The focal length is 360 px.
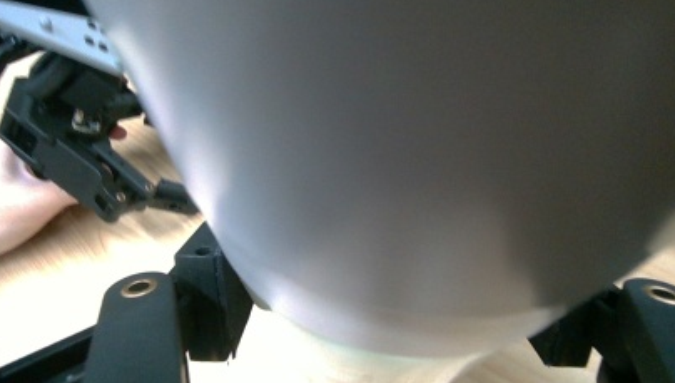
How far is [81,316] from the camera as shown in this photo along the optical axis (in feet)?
0.784

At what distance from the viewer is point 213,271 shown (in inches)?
2.88

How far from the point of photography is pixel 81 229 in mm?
278

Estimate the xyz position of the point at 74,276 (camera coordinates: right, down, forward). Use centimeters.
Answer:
(-18.5, 6.0, 25.6)

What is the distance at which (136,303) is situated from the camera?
0.063 m

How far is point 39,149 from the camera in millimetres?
211

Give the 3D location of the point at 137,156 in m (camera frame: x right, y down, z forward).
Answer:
(-0.166, -0.029, 0.303)

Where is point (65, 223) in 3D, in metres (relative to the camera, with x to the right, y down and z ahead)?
(-0.210, 0.025, 0.281)

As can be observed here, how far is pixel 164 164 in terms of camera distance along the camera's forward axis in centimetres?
30.2

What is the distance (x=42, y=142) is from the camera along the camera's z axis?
208 mm

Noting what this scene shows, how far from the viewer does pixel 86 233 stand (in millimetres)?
276

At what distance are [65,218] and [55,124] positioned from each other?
0.350 feet

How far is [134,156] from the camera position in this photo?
303 millimetres

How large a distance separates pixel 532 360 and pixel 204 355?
0.212 m

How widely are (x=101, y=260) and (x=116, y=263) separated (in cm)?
1.3

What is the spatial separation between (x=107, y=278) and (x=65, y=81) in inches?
5.24
